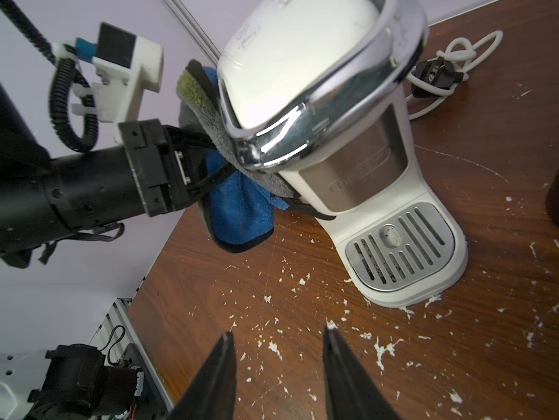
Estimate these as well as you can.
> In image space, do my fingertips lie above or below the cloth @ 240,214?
The fingertips appear below the cloth @ 240,214 in the 2D image.
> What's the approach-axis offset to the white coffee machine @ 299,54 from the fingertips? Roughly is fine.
About 8 centimeters along the axis.
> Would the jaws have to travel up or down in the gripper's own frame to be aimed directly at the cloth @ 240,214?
Shift down.
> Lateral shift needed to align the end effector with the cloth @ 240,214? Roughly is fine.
My estimate is 3 centimeters left.
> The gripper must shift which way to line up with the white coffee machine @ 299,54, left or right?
For the white coffee machine @ 299,54, it's right.
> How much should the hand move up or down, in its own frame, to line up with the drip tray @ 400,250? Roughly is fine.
You'd move 6 centimeters down.
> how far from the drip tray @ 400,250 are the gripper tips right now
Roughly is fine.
Close to 20 centimeters.
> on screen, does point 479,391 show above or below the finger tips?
Point 479,391 appears below the finger tips in the photo.
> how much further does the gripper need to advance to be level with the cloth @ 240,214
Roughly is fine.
15 centimeters more.
